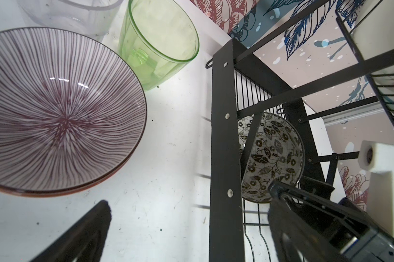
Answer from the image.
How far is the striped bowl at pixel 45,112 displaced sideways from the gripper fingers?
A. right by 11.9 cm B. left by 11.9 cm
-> B. left by 11.9 cm
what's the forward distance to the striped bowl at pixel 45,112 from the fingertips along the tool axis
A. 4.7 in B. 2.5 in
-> B. 2.5 in
